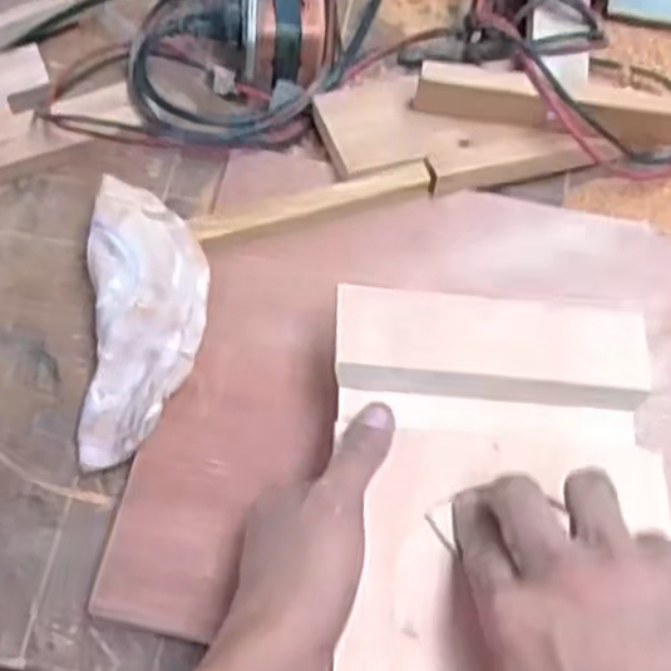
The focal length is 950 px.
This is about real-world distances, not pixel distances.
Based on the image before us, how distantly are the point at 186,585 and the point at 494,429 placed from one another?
0.18m

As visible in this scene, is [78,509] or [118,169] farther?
[118,169]

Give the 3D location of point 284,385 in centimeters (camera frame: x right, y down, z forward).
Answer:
(-2.9, 2.9, 53.9)

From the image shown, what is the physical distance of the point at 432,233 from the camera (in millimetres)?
587

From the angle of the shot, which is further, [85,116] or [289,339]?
[85,116]

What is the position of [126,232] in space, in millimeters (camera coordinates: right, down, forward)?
(-122, -60, 553)

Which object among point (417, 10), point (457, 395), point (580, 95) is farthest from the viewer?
point (417, 10)

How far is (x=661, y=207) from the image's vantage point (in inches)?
24.16

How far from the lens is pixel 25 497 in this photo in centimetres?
52.2

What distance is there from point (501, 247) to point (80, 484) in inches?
11.35

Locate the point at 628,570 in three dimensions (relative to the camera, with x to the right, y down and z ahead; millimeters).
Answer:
(117, 94, 379)

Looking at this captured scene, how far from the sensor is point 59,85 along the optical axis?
62.8cm

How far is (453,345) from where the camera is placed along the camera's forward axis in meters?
0.50

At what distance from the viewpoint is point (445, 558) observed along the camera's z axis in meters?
0.45

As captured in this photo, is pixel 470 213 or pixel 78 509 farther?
pixel 470 213

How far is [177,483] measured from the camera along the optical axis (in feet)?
1.69

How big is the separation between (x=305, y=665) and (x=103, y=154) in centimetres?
36.1

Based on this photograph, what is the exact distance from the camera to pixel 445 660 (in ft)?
1.41

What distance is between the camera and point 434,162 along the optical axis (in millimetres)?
595

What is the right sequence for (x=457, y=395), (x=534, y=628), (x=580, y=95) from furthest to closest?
(x=580, y=95)
(x=457, y=395)
(x=534, y=628)

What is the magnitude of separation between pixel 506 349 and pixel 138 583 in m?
0.23

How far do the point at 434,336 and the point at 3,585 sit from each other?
26.6 cm

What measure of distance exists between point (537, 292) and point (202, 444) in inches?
8.78
